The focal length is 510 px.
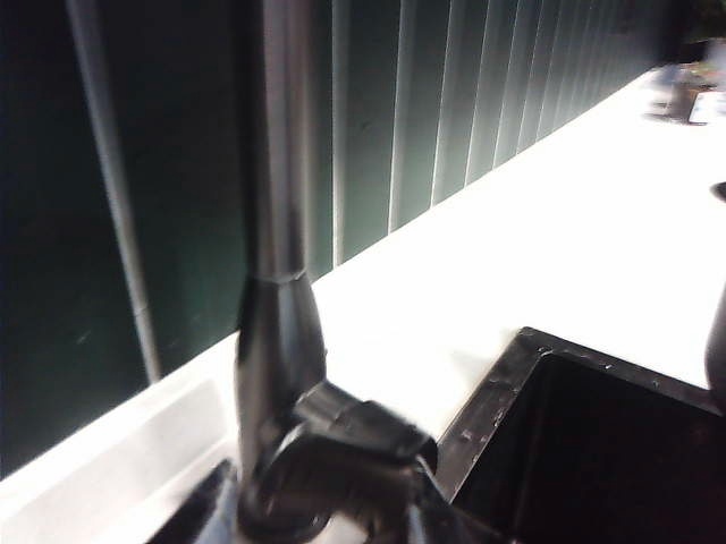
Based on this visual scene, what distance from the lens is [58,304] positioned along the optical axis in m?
0.213

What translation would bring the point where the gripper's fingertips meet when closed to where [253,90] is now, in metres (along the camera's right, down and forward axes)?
(-0.029, -0.096, 0.069)

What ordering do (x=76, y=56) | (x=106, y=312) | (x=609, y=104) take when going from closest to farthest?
(x=76, y=56)
(x=106, y=312)
(x=609, y=104)

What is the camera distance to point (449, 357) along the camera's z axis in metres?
0.393

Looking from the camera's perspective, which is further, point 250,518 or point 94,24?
point 250,518

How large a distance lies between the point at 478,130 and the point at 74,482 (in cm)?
45.9

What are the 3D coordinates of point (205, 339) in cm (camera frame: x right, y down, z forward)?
(-9.4, 3.7, 29.1)

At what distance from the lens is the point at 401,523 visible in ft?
0.603

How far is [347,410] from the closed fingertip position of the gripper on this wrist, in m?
0.119

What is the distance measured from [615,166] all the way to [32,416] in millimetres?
847

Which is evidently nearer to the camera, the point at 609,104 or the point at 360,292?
the point at 360,292

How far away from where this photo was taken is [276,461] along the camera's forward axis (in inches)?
5.04

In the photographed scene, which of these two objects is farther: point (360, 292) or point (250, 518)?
point (360, 292)

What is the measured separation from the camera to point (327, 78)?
31.3 cm

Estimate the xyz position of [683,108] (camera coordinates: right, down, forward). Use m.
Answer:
(0.687, -0.365, 1.142)

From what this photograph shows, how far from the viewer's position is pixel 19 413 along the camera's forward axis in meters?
0.212

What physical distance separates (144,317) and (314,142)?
0.476 ft

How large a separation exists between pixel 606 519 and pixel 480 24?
0.434 meters

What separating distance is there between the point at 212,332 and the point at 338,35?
0.191m

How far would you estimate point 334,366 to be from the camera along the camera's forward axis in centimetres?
37.9

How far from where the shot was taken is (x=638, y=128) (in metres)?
1.058

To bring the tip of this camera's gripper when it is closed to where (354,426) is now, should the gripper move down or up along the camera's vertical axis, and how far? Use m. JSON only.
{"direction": "down", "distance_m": 0.023}

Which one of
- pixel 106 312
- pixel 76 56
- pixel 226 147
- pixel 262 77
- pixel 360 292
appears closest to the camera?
pixel 262 77

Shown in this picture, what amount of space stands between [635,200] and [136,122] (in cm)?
66.6

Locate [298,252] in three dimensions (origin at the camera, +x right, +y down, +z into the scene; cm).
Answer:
(-2.8, -0.8, 19.6)

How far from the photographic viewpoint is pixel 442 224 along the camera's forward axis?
1.657ft

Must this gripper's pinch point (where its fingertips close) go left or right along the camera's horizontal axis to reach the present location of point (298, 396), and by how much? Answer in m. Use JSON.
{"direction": "left", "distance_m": 0.022}
